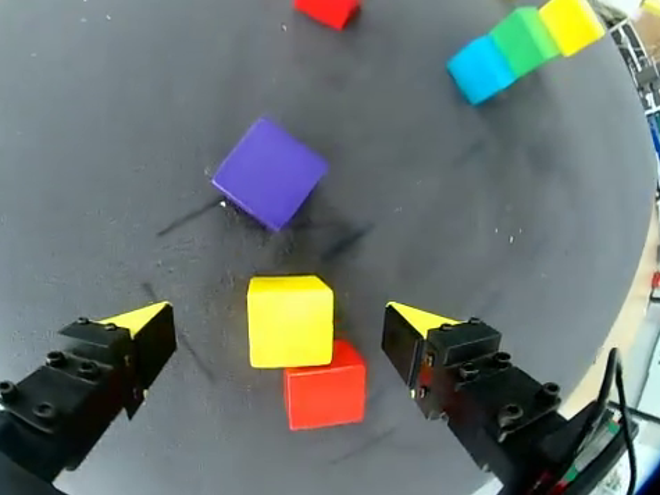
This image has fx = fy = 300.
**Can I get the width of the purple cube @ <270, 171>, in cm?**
It measures about 3.0 cm.

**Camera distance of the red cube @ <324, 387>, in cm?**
Depth: 9.4 cm.

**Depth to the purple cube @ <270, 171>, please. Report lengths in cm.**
It's 9.9 cm away.

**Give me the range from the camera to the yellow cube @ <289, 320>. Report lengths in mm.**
The yellow cube @ <289, 320> sits about 94 mm away.

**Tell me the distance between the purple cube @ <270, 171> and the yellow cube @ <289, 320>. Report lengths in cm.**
Straight line: 5.1 cm.

